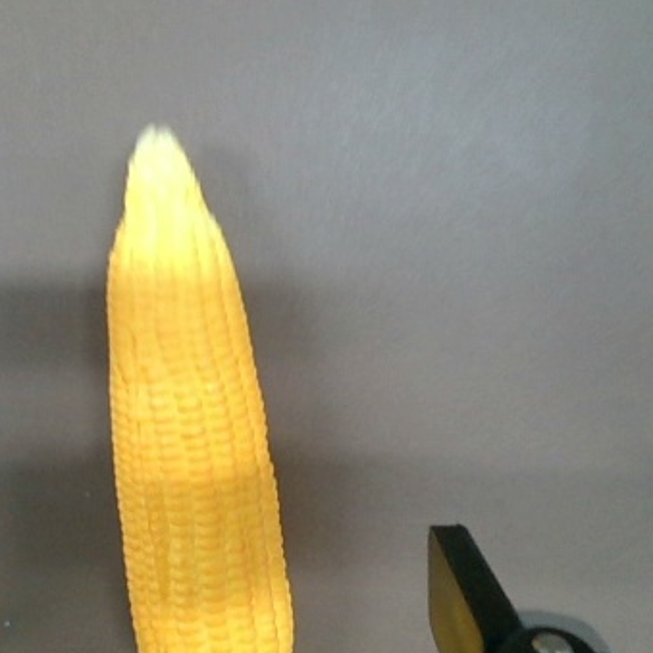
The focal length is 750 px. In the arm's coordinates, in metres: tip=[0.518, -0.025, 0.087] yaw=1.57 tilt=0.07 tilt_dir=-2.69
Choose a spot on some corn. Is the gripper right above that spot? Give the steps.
Corn: at (193, 469)
Where the gripper would land: (226, 469)
Error right in the image ≈ -0.009 m
Error up in the image ≈ 0.001 m
Image right, in the arm's axes = (cos(yaw), sin(yaw)) = (cos(1.57), sin(1.57)) = (0.001, 1.000)
Image up, in the arm's axes = (-sin(yaw), cos(yaw)) = (-1.000, 0.001)
Move = error right × image right + error up × image up = -0.009 × (0.001, 1.000) + 0.001 × (-1.000, 0.001) = (-0.001, -0.009) m
New position = tip + move = (0.518, -0.025) + (-0.001, -0.009) = (0.517, -0.034) m
Distance to move = √((-0.001)² + (-0.009)²) = 0.009 m
Lined up (within 0.02 m)? 0.009 < 0.02, so yes
